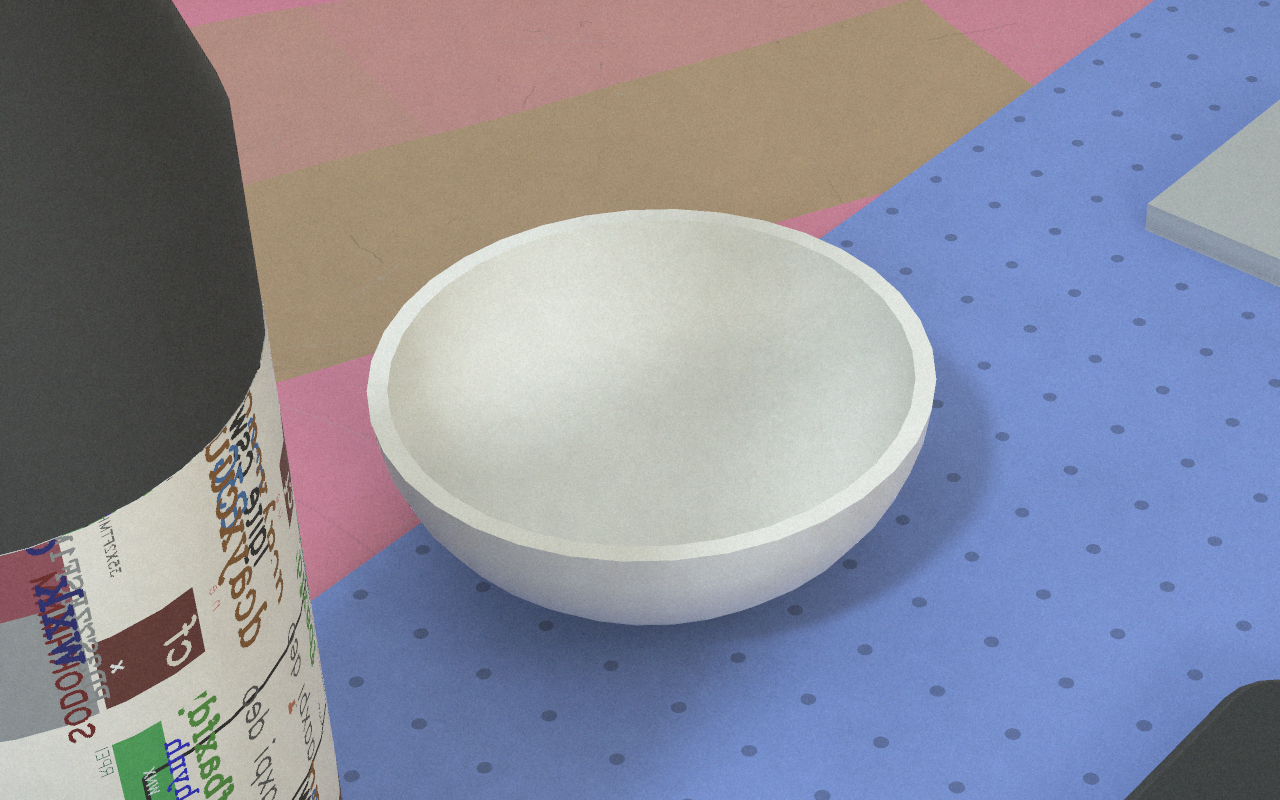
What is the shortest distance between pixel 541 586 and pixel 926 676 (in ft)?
0.191

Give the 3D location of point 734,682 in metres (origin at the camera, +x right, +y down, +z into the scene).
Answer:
(0.014, 0.041, 0.365)

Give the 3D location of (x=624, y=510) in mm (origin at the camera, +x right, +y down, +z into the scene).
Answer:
(-2, 17, 389)

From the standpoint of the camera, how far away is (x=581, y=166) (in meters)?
0.472

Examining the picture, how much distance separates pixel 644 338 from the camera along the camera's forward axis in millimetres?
410

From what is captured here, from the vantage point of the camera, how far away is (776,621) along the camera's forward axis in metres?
0.375

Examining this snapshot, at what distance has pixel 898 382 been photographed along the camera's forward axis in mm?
381

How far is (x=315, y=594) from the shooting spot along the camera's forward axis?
384 millimetres

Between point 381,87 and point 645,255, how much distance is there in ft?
0.361

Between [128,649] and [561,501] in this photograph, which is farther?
[561,501]

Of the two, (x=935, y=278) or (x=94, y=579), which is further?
(x=935, y=278)

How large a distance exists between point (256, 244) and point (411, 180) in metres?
0.033

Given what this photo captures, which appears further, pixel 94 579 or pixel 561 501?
pixel 561 501

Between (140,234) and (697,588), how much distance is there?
148 millimetres

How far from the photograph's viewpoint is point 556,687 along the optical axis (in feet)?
1.200

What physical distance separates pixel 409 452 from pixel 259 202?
108mm

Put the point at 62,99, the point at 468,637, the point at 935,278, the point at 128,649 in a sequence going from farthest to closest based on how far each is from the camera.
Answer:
1. the point at 935,278
2. the point at 468,637
3. the point at 128,649
4. the point at 62,99

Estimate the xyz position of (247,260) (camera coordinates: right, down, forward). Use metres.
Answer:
(-0.036, -0.013, 0.234)

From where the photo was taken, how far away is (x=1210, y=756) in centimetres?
34.0

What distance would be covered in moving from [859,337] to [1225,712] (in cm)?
8.4

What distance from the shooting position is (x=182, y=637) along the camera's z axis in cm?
23.7

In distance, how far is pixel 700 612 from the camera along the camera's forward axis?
355mm

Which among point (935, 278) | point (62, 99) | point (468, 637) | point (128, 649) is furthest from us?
point (935, 278)
